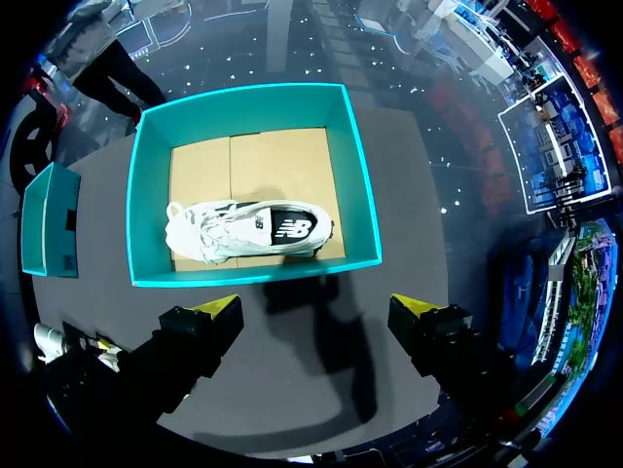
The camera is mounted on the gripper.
How much further from the camera does the surface at (292, 124) appear to be than the surface at (325, 97)? In mm, please. Digits only.
=> 71
Please report the distance between the lens and the surface at (210, 66). In mm, please. Digits only.
=> 409
Say which is more distant from the camera: the surface at (235, 231) or the surface at (382, 227).
=> surface at (382, 227)
Could you tell me how far apart the surface at (210, 66) and the surface at (292, 124) really are? In mm, please. Digits only.
=> 356
Calculate the distance from the surface at (293, 166) to the surface at (382, 227). In mm, please. Digits only.
=> 227
So how far away from us is the surface at (334, 292) in this picture? In mm, please. Digits only.
=> 392
depth of the surface at (293, 166)
In mm, please. Digits only.
=> 406
